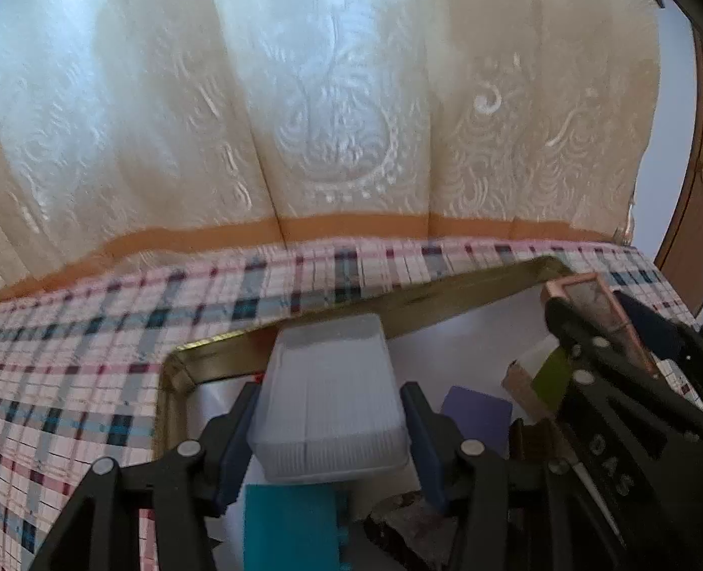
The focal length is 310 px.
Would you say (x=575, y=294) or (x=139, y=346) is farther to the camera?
(x=139, y=346)

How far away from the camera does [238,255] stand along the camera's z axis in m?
0.290

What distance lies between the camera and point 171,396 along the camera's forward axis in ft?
0.442

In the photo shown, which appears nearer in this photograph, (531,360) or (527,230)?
(531,360)

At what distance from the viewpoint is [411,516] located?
0.276ft

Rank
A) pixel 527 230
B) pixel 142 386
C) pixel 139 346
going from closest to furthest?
pixel 142 386, pixel 139 346, pixel 527 230

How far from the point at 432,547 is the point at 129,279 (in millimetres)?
352

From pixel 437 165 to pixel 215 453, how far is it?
0.278m

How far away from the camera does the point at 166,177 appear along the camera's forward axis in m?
0.234

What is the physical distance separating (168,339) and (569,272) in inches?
12.73

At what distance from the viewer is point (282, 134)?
0.752ft

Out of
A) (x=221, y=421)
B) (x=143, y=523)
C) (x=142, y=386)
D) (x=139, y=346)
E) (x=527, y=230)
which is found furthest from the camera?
(x=527, y=230)

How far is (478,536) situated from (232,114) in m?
0.276

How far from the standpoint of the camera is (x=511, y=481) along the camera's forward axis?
61 mm

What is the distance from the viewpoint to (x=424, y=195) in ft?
0.916

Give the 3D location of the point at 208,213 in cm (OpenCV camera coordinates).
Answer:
(-13.4, -7.1, 26.5)

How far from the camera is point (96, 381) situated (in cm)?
17.7

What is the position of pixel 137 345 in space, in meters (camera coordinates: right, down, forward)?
(-0.178, 0.047, 0.208)

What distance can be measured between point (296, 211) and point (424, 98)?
0.158 meters

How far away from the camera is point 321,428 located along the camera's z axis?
0.289 ft

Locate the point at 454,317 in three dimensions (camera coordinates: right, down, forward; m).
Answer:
(0.075, 0.022, 0.214)

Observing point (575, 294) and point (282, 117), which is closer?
point (575, 294)
